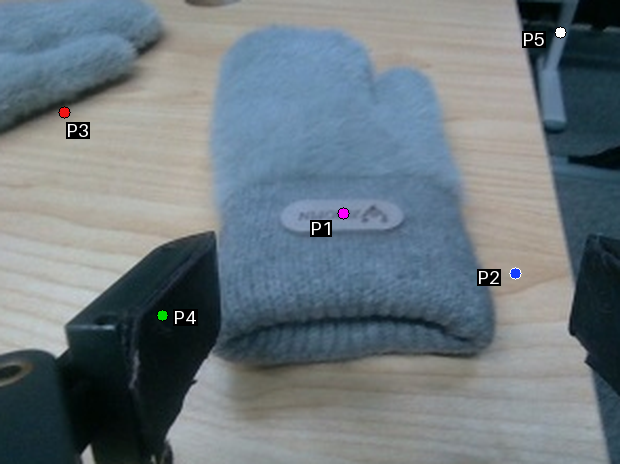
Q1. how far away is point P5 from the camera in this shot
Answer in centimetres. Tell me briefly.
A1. Point P5 appears at a camera distance of 146.4 centimetres.

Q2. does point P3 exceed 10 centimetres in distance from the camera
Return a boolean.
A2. true

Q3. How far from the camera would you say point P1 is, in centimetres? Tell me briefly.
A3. Along the camera's viewing axis, point P1 is 14.0 centimetres out.

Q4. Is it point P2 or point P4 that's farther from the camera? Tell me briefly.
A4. Looking at point P2 and point P4, the one further back is point P2.

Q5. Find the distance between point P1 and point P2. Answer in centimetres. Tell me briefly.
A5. From point P1 to point P2 it is 7.0 centimetres.

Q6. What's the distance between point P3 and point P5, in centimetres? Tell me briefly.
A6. The Euclidean distance from point P3 to point P5 measures 166.1 centimetres.

